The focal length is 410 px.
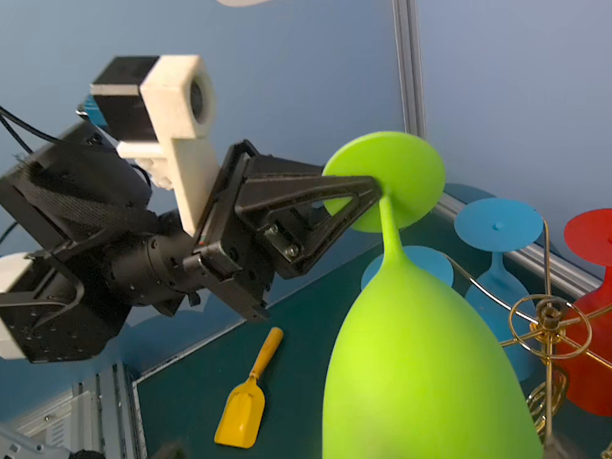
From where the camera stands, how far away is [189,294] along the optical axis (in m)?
0.30

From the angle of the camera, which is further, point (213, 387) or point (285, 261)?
point (213, 387)

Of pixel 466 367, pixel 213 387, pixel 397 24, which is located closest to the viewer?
pixel 466 367

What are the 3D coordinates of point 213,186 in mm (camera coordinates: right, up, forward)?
(-54, 24, 257)

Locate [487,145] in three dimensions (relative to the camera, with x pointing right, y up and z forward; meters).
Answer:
(0.360, 0.154, 0.772)

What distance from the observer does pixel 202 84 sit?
22.2 centimetres

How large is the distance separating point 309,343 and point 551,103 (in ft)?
1.85

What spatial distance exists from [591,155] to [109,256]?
2.102 feet

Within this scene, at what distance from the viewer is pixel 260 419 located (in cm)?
67.8

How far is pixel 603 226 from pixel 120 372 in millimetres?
842

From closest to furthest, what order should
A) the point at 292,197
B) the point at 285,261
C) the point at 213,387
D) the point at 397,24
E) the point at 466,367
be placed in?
the point at 466,367, the point at 292,197, the point at 285,261, the point at 213,387, the point at 397,24

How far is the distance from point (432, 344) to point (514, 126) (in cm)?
68.1

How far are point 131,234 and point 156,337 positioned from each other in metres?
0.66

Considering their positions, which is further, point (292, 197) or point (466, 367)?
point (292, 197)

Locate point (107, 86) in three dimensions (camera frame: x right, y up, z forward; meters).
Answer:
(-0.097, 0.066, 0.218)

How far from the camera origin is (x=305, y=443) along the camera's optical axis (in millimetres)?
624

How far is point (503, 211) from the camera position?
369mm

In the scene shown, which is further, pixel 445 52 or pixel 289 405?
pixel 445 52

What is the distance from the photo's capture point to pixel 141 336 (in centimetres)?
87.2

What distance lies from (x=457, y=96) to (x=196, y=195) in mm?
710

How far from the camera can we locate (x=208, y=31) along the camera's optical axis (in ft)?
2.29

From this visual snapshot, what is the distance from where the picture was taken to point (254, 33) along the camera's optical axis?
2.389 ft

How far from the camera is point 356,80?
0.84 m
